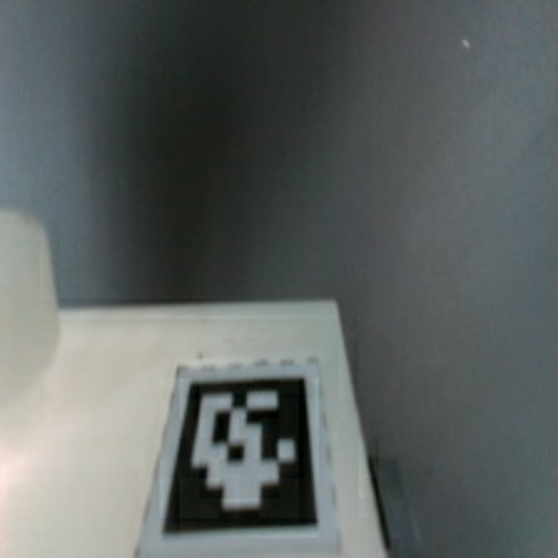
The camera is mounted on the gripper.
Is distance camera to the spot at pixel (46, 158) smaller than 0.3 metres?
yes
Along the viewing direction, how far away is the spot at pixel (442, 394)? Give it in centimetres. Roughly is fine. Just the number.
16
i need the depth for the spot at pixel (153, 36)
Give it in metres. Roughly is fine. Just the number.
0.12
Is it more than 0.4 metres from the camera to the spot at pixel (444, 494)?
no
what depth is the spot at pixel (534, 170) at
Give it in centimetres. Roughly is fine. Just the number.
14
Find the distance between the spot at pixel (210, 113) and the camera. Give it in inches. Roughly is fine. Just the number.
5
